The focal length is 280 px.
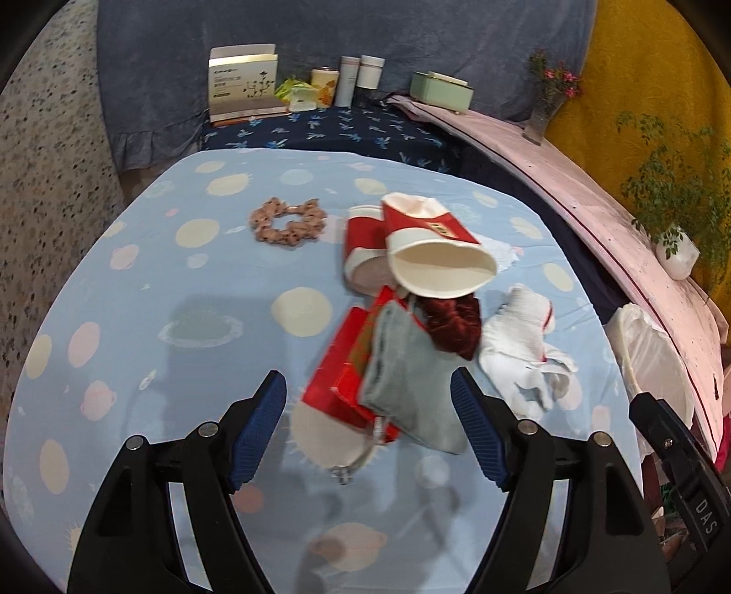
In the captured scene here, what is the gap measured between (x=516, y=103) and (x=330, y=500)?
1452 mm

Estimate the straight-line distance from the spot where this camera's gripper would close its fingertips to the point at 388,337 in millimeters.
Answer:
35

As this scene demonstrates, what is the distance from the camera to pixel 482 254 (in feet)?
0.584

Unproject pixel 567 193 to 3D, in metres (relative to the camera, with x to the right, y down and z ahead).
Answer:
(0.429, -0.219, 0.457)

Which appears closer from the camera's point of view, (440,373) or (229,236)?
(440,373)

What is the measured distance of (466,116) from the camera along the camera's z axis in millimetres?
807

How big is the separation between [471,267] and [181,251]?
0.878 ft

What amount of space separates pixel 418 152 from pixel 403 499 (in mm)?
766

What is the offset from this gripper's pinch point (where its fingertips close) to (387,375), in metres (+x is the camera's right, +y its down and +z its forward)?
(0.012, 0.008, 0.018)

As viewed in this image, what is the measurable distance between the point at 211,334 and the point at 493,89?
4.288 ft

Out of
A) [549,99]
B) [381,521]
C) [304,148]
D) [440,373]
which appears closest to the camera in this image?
[381,521]

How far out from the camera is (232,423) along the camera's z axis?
75 mm

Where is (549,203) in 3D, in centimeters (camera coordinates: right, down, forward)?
(38.3, -19.6, 47.4)

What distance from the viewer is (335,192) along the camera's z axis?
33.5 cm

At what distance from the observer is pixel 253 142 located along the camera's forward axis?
1.606 ft

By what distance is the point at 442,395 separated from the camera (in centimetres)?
18.9

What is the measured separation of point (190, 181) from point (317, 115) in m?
0.497

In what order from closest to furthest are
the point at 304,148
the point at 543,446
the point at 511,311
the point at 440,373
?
the point at 543,446 → the point at 440,373 → the point at 511,311 → the point at 304,148

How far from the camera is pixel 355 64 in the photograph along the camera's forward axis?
0.684 meters

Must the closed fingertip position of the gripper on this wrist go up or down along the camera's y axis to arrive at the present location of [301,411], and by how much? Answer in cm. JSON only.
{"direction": "down", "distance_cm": 4.0}

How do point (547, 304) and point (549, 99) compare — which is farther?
point (549, 99)

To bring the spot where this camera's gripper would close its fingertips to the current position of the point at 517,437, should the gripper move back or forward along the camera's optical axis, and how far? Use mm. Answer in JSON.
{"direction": "back", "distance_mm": 62}

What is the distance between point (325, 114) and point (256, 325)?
2.440ft

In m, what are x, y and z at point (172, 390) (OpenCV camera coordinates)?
(-0.137, 0.066, 0.155)

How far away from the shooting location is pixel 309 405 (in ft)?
0.565

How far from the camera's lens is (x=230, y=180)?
0.334 metres
